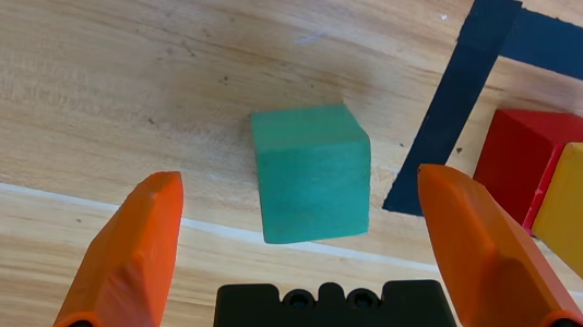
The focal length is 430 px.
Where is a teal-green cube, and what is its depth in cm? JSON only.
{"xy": [313, 150], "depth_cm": 14.7}
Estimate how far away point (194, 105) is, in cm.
17.8
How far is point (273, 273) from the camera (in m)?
0.220
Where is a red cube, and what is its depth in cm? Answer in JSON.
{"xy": [524, 143], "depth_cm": 17.1}
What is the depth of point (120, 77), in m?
0.170
